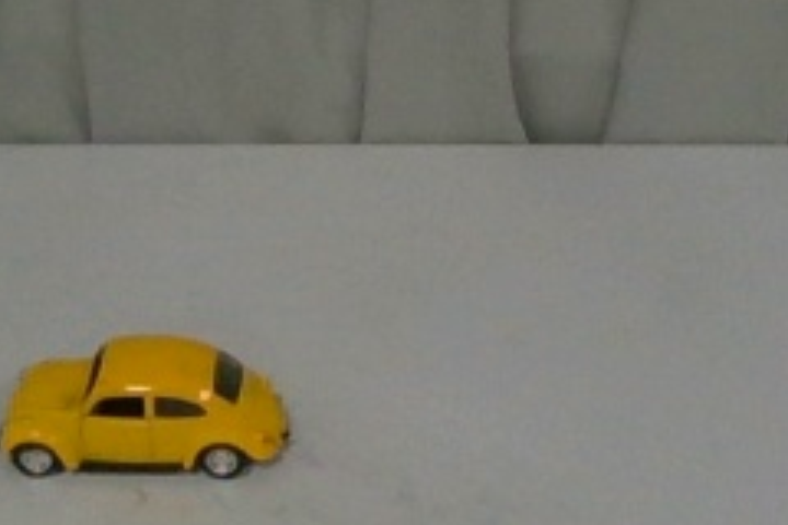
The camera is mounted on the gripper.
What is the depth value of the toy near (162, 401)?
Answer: 45.8 cm
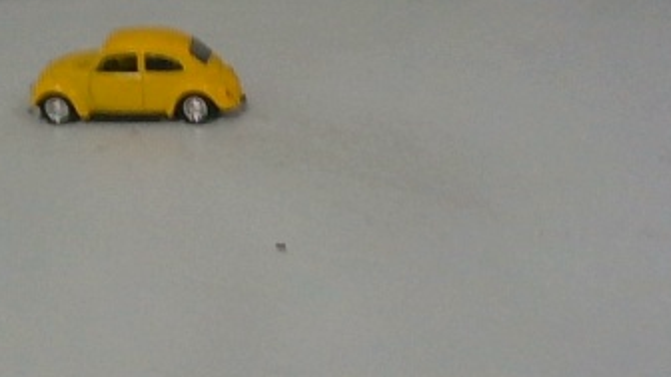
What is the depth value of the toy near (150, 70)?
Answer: 47.4 cm
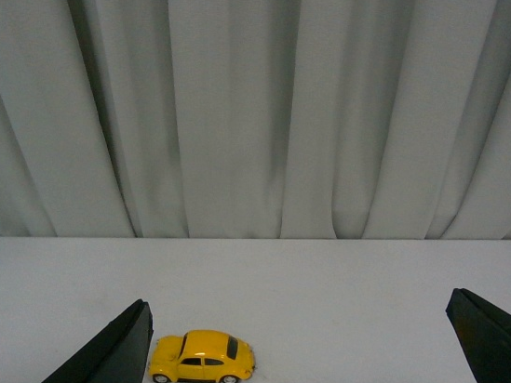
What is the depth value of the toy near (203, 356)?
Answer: 35.9 cm
